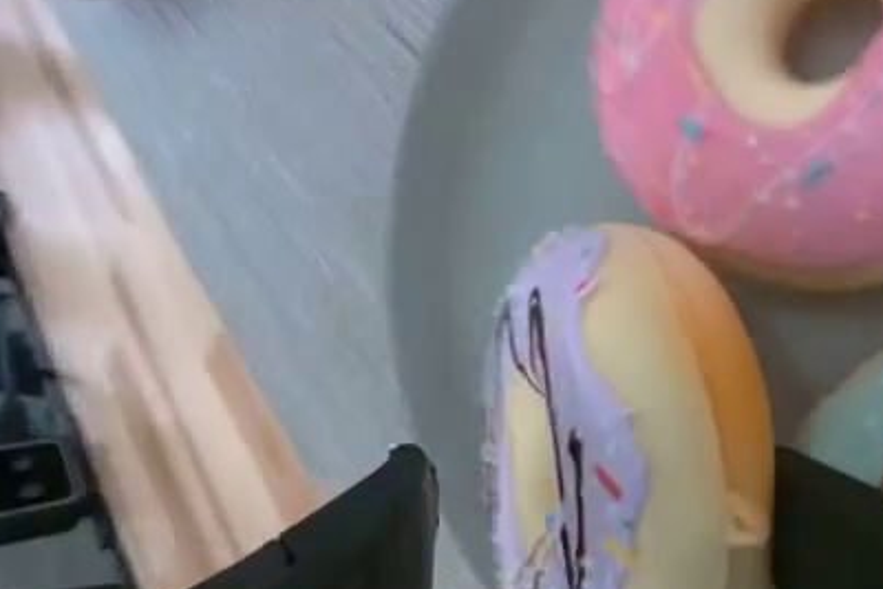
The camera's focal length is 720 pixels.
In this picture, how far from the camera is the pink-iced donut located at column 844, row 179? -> approx. 0.103 meters
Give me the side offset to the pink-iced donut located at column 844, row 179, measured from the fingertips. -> 0.035 meters to the right
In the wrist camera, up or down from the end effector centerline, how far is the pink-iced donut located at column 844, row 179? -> 0.043 meters up
